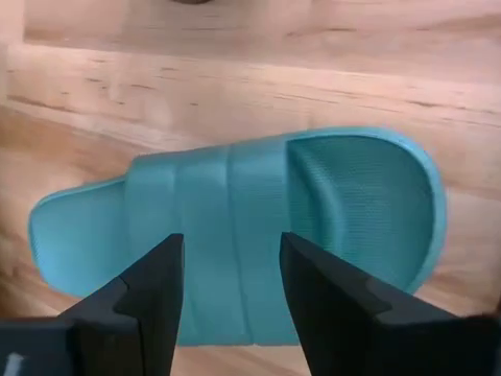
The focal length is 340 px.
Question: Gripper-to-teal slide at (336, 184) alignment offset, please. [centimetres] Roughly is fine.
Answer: 5 cm right, then 0 cm up.

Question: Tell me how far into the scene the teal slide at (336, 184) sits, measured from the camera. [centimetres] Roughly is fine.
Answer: Approx. 16 cm.

